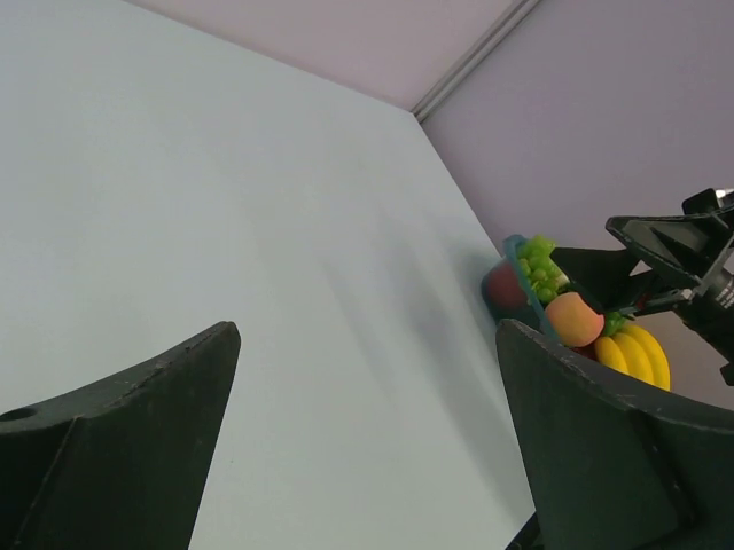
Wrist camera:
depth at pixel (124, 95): 16 in
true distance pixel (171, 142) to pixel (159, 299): 7 in
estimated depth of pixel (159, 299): 13 in
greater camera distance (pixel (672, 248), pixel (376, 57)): pixel (376, 57)
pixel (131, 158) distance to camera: 15 in
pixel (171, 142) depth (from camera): 16 in
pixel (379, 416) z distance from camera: 16 in
